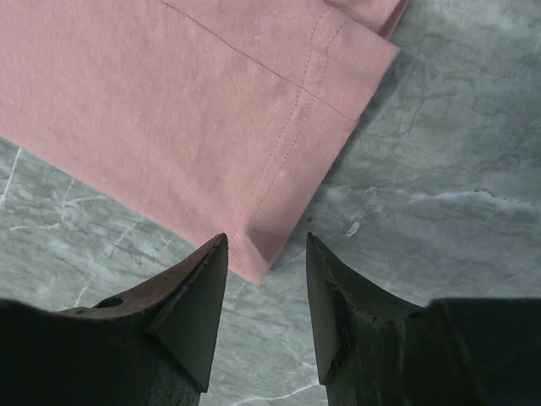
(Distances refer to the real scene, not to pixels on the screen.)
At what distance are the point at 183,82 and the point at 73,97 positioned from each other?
0.210 ft

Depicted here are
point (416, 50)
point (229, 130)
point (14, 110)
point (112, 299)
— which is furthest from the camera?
point (14, 110)

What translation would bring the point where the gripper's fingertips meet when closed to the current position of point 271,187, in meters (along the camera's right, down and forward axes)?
(0.003, -0.025, 0.002)

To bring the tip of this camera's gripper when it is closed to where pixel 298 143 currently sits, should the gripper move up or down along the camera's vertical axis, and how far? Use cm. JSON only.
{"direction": "up", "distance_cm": 4.2}

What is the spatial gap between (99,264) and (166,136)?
11.4 cm

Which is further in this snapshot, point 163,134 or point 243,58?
point 163,134

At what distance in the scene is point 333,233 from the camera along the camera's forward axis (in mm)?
163

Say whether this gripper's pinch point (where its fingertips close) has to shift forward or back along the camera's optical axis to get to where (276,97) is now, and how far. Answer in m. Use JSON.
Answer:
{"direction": "back", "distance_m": 0.018}

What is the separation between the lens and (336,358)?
2.75 inches

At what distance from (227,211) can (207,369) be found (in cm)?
7.6

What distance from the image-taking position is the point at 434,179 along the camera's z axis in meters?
0.14

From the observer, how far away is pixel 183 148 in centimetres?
15.7

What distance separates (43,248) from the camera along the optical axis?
224mm

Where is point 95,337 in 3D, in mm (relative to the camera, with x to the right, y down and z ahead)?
(-26, 19, 47)

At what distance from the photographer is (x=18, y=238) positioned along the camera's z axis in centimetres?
22.7

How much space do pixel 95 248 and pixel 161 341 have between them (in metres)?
0.17

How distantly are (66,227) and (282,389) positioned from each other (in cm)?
18.0

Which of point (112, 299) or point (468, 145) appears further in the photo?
point (468, 145)

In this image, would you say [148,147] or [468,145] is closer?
[468,145]

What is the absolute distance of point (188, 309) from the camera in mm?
87

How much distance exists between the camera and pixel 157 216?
0.591 ft

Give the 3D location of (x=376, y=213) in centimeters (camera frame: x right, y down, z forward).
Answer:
(4.6, 0.6, 15.3)

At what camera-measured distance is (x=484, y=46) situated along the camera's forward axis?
114 mm

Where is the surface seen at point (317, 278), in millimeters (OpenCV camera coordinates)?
(13, 25, 107)

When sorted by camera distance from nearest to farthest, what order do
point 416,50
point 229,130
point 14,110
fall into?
1. point 416,50
2. point 229,130
3. point 14,110

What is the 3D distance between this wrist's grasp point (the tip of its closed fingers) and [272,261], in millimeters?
22

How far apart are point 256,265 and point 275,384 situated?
0.11 m
